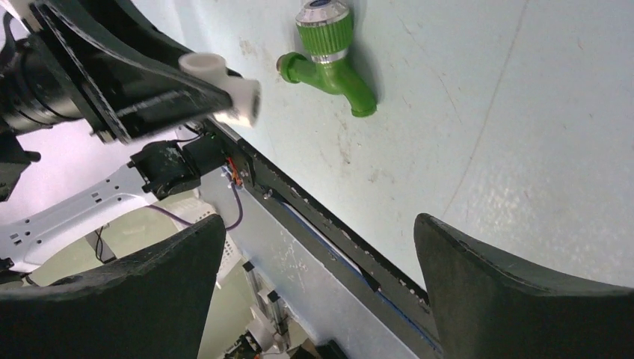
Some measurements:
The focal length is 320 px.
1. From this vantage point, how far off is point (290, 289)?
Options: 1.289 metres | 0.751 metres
0.751 metres
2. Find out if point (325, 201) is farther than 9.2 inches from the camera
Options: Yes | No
Yes
